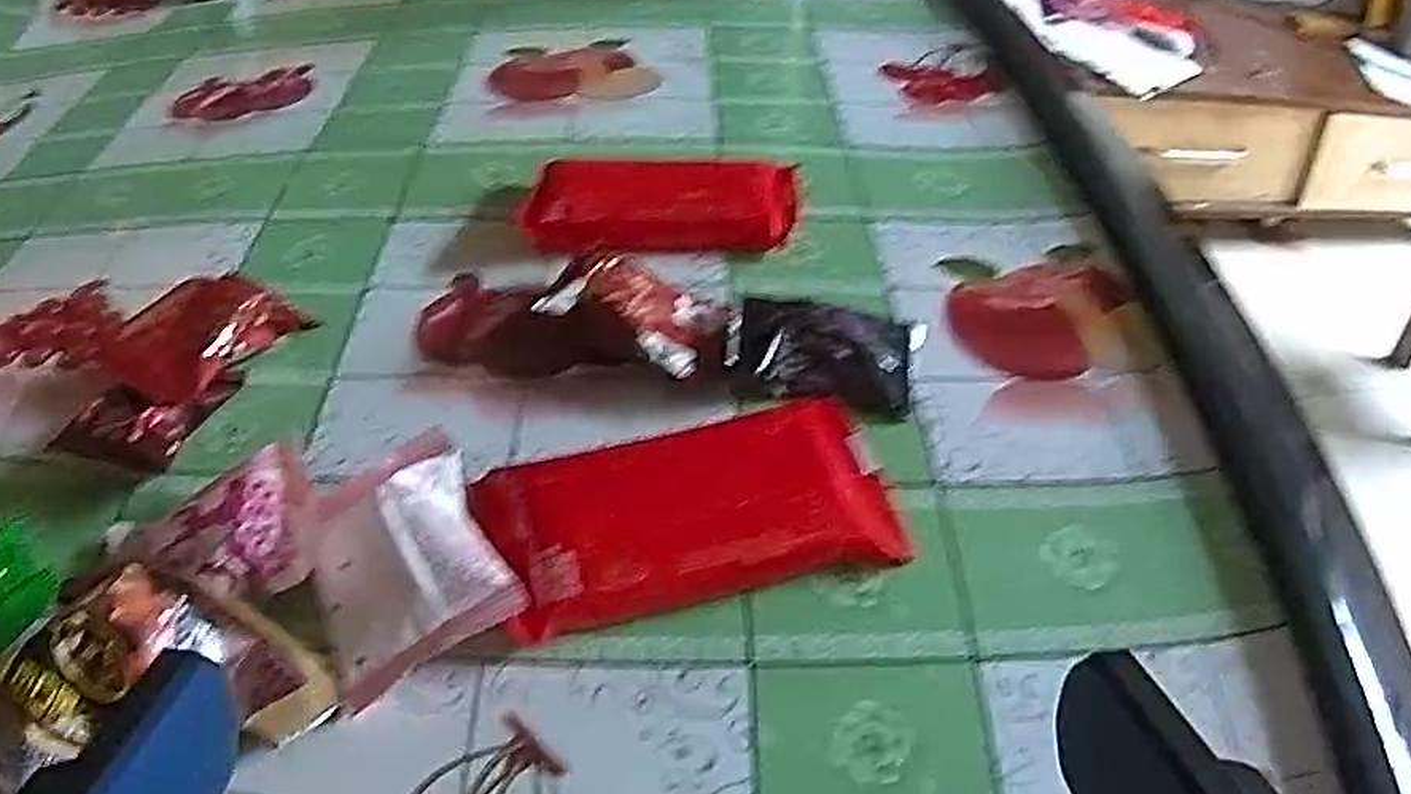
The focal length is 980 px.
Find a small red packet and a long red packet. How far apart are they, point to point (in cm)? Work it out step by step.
Small red packet: pixel (592, 204), depth: about 36.5 cm
Long red packet: pixel (680, 519), depth: about 25.4 cm
Gap across the image: about 10.5 cm
Depth gap = 36.5 - 25.4 = 11.1 cm
Straight-line distance = sqrt(gap across the image^2 + depth gap^2) = sqrt(10.5^2 + 11.1^2) = 15.3 cm
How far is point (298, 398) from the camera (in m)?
0.313
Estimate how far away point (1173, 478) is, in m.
0.273
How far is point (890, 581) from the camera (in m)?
0.253
